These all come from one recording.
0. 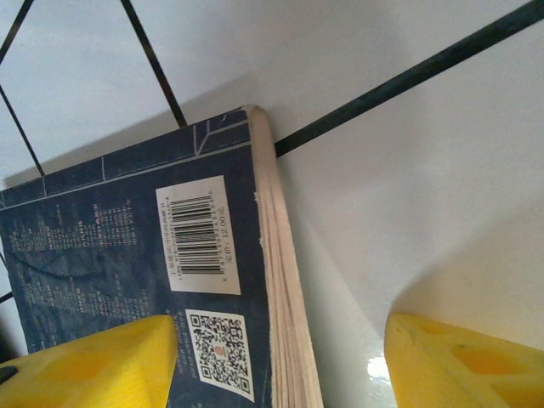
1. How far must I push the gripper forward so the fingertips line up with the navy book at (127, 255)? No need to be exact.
about 37 millimetres
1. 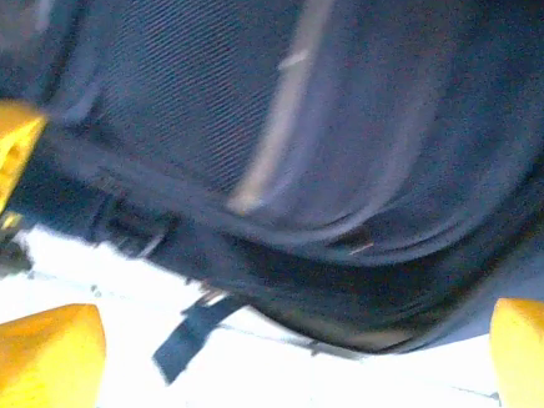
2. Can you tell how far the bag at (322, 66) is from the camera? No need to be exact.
about 184 millimetres
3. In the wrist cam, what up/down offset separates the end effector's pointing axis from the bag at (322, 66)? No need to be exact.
17 millimetres up
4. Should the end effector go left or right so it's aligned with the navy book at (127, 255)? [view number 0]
left
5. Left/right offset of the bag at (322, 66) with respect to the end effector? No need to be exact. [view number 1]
12 millimetres right
